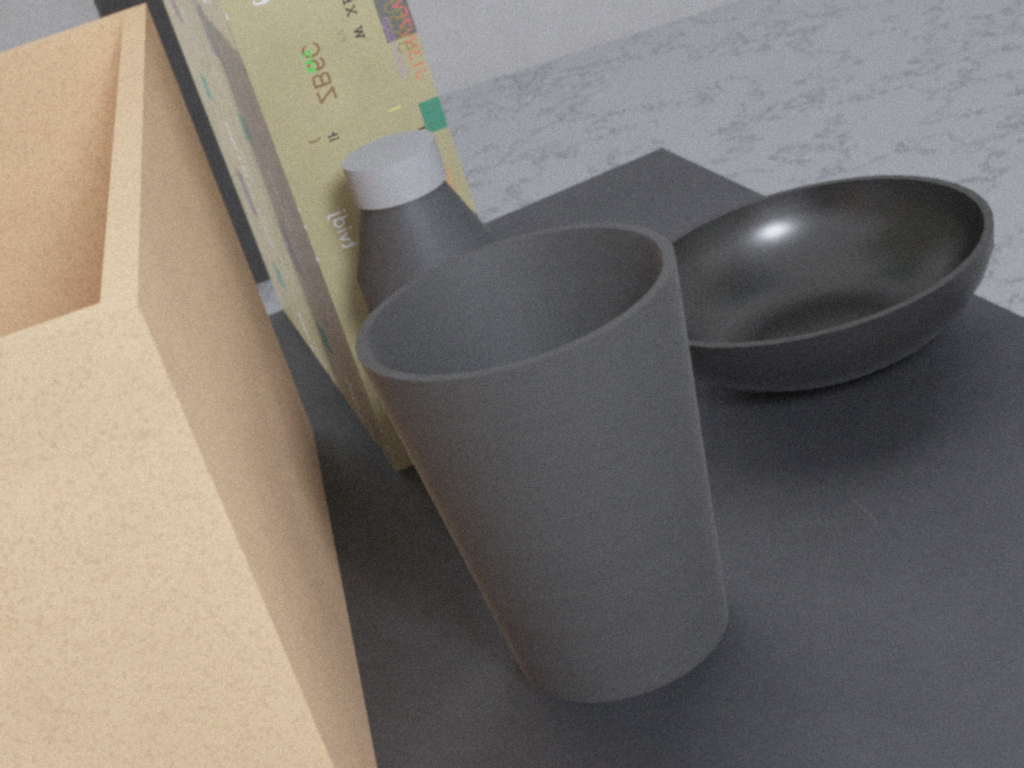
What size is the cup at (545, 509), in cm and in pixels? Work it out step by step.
Physical size ≈ 12.6 cm
Edge pixels: (506, 239), (574, 701)
Size in the image = √((574 − 506)² + (701 − 239)²) = 467 px
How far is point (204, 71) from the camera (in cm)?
71.7
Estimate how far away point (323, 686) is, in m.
0.438
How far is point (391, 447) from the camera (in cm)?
64.1
